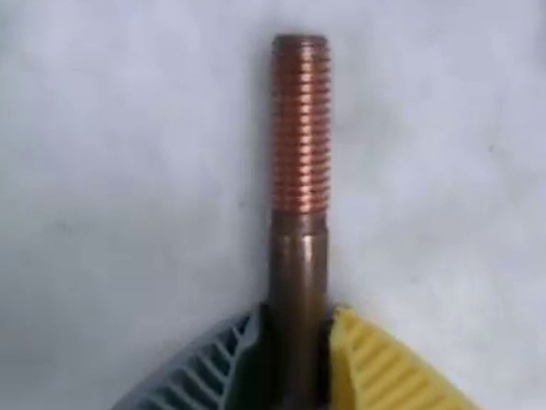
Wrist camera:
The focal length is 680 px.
**Question:** How far does the camera sit from the spot at pixel <234, 77>, in cm?
**Answer:** 10.8

**Question:** How far does the camera sit from the threaded copper bolt at <299, 161>, in cm?
**Answer:** 10.4

**Question:** How far does the camera sit from the spot at pixel <113, 59>, in cm?
**Answer:** 11.0

**Question:** How far does the camera sit from the spot at pixel <410, 256>, in cm?
**Answer:** 11.5

